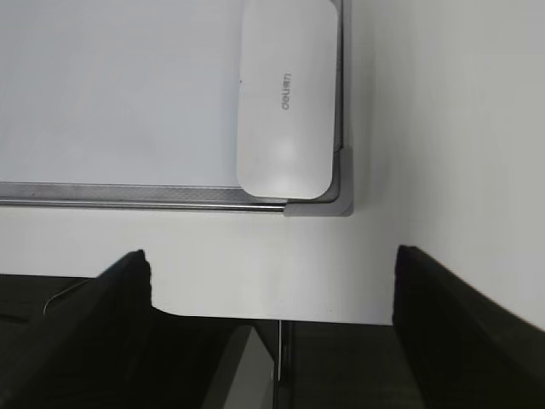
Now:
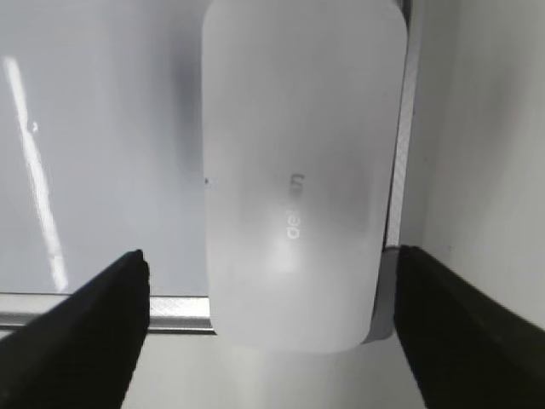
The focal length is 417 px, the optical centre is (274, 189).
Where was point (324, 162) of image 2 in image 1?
[301, 67]
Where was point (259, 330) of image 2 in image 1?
[265, 175]
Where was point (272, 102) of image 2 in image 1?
[276, 41]
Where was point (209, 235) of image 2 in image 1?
[240, 111]
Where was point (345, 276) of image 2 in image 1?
[315, 133]
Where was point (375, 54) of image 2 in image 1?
[324, 18]
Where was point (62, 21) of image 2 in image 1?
[168, 32]
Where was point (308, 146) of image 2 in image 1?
[293, 60]
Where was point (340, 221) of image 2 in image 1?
[310, 98]
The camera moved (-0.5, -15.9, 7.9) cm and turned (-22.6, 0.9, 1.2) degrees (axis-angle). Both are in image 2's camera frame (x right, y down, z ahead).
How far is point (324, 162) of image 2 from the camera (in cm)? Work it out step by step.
In image 1: (301, 67)
Lens distortion: small
Without the rotation = (301, 67) rotated by (22.6, -0.9, -1.2) degrees = (295, -148)
Shift in y = -148 - 162 = -310 px
Pixels from centre = -148 - 189 = -337 px
Depth = (focal length * move down - pixels from centre * move ahead) / shift = (417 * (-15.9) - (-337) * 7.9) / (-310) = (-6630.3 - (-2662.3)) / (-310) = -3968 / (-310) = 12.8 cm
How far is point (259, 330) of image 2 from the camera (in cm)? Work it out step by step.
In image 1: (265, 175)
Lens distortion: small
Without the rotation = (265, 175) rotated by (22.6, -0.9, -1.2) degrees = (255, -1)
Shift in y = -1 - 330 = -331 px
Pixels from centre = -1 - 189 = -190 px
Depth = (focal length * move down - pixels from centre * move ahead) / shift = (417 * (-15.9) - (-190) * 7.9) / (-331) = (-6630.3 - (-1501)) / (-331) = -5129.3 / (-331) = 15.5 cm
